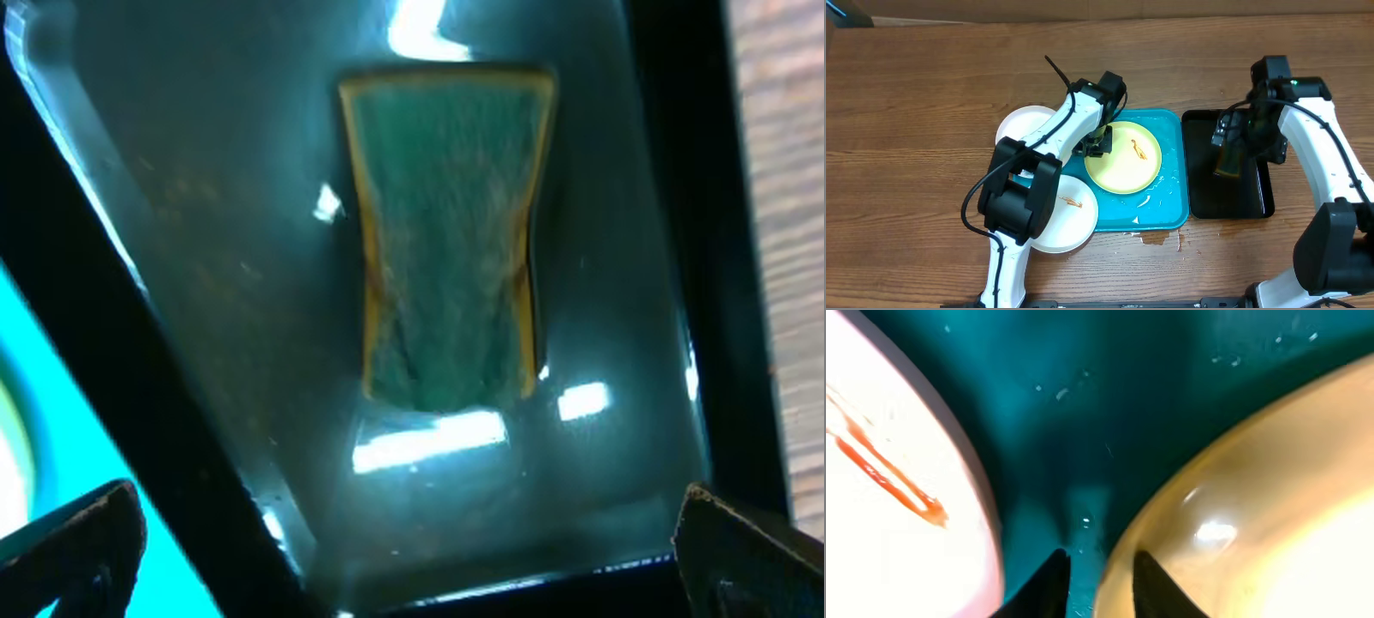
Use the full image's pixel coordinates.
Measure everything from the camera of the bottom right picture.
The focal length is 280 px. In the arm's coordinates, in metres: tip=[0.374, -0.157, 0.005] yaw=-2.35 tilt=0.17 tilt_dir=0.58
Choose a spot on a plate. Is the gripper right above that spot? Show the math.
Plate: pixel (1271, 506)
Where the gripper would land: (1101, 553)
Offset right in the image ≈ 0.050 m
Offset up in the image ≈ 0.026 m
Image right, in the arm's axes = (cos(yaw), sin(yaw)) = (cos(-2.35), sin(-2.35)) = (-0.703, -0.711)
Image up, in the arm's axes = (-sin(yaw), cos(yaw)) = (0.711, -0.703)
Move = offset right × image right + offset up × image up = 0.050 × (-0.703, -0.711) + 0.026 × (0.711, -0.703) = (-0.017, -0.054) m
New position = tip + move = (0.374, -0.157) + (-0.017, -0.054) = (0.357, -0.211) m
Distance to move = √((-0.017)² + (-0.054)²) = 0.057 m
Lined up (within 0.02 m)? 0.057 ≥ 0.02, so no
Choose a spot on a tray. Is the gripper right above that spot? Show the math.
Tray: pixel (1084, 413)
Where the gripper would land: (1101, 553)
Offset right in the image ≈ -0.005 m
Offset up in the image ≈ 0.050 m
Image right, in the arm's axes = (cos(yaw), sin(yaw)) = (cos(-2.35), sin(-2.35)) = (-0.703, -0.711)
Image up, in the arm's axes = (-sin(yaw), cos(yaw)) = (0.711, -0.703)
Move = offset right × image right + offset up × image up = -0.005 × (-0.703, -0.711) + 0.050 × (0.711, -0.703) = (0.039, -0.032) m
New position = tip + move = (0.374, -0.157) + (0.039, -0.032) = (0.413, -0.189) m
Distance to move = √(0.039² + (-0.032)²) = 0.050 m
Lined up (within 0.02 m)? 0.050 ≥ 0.02, so no
